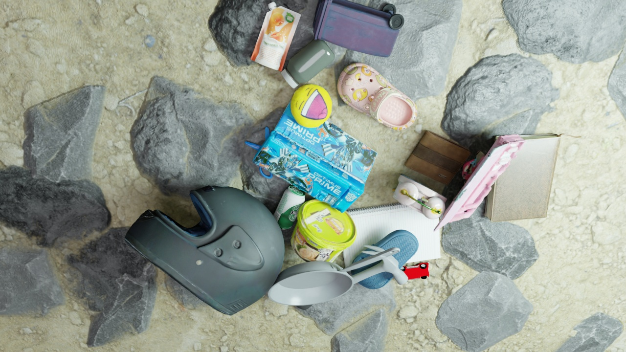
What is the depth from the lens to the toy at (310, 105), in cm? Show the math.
Opposite edges: (310, 83), (310, 128)
Actual span across the view ~ 9.5 cm
Span in pixels = 128 - 83 = 45 px
Focal length ~ 450 px
Depth = focal length * actual span / span in pixels = 450 * 9.5 / 45 = 95.0 cm
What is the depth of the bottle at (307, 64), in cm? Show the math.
Opposite edges: (285, 80), (328, 46)
Actual span across the view ~ 11.4 cm
Span in pixels = sqrt((328 - 285)**2 + (80 - 46)**2) = 55 px
Depth = focal length * actual span / span in pixels = 450 * 11.4 / 55 = 93.3 cm
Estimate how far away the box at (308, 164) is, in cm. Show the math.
Opposite edges: (245, 141), (361, 194)
Actual span across the view ~ 28.3 cm
Span in pixels = sqrt((361 - 245)**2 + (194 - 141)**2) = 128 px
Depth = focal length * actual span / span in pixels = 450 * 28.3 / 128 = 99.5 cm
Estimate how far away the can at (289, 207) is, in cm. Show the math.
Opposite edges: (299, 189), (280, 228)
Actual span across the view ~ 10.2 cm
Span in pixels = sqrt((299 - 280)**2 + (228 - 189)**2) = 43 px
Depth = focal length * actual span / span in pixels = 450 * 10.2 / 43 = 106.7 cm
